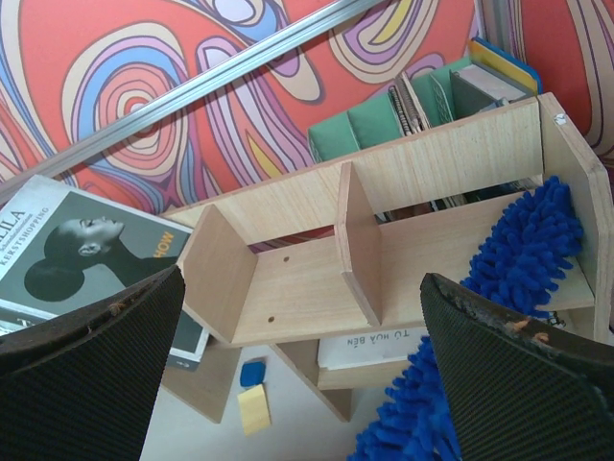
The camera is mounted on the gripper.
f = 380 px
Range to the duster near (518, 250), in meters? It's about 0.314 meters away.
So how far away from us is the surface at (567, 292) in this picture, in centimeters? 31.8 centimeters.
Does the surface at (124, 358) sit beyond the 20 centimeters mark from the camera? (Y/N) N
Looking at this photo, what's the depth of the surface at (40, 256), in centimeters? I'd estimate 42.0 centimeters.
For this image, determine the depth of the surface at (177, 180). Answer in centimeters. It's about 79.9 centimeters away.
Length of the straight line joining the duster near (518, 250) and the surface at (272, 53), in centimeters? I'd say 48.7 centimeters.
